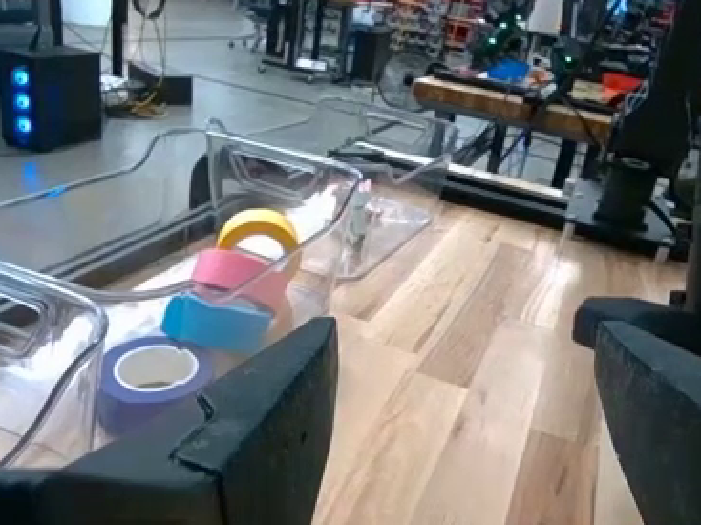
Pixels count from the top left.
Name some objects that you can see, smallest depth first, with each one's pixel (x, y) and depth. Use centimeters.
1. purple tape roll: [142, 378], 32.8 cm
2. teal plastic object: [191, 319], 36.4 cm
3. pink tape roll: [220, 270], 39.7 cm
4. yellow tape roll: [260, 222], 45.9 cm

